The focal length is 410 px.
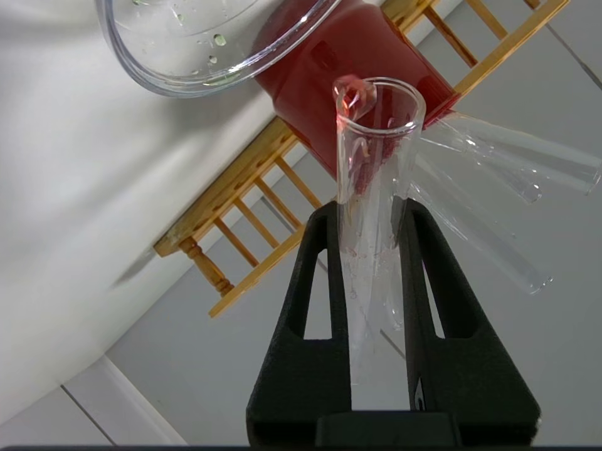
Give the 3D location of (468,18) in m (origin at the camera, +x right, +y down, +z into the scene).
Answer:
(0.198, -0.246, 0.468)

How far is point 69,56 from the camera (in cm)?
13.3

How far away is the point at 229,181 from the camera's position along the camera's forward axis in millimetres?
349

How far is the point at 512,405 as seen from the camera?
0.075m

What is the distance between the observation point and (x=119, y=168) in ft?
0.709

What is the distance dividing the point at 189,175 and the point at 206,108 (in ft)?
0.265

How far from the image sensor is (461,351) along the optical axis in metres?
0.086

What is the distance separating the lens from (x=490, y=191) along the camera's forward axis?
49.3cm

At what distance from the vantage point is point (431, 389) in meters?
0.080

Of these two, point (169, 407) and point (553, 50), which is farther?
point (169, 407)

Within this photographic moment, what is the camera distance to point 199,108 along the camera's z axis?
0.222 m

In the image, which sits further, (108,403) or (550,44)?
(108,403)

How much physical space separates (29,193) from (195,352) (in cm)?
53.1

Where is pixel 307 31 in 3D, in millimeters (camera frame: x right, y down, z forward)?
(2, -65, 138)

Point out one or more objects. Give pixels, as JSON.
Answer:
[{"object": "container", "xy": [181, 69]}]

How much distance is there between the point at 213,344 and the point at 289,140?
40.7cm

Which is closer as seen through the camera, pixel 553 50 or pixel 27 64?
pixel 27 64

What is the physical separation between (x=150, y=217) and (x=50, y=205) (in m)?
0.116
